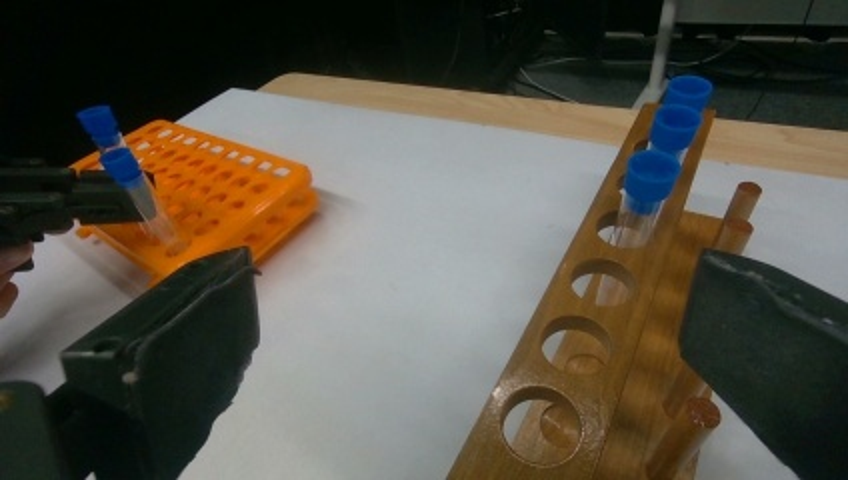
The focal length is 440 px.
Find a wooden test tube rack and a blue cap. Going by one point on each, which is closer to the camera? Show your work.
Wooden test tube rack: pixel (587, 393), depth ≈ 13.0 cm
Blue cap: pixel (675, 125), depth ≈ 17.0 cm
Comparison: 13.0 < 17.0
Closer to the camera: wooden test tube rack
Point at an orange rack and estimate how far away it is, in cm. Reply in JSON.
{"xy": [237, 195], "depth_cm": 31.7}
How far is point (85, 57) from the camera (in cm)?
88.1
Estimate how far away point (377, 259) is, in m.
0.312
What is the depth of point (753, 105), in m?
1.421
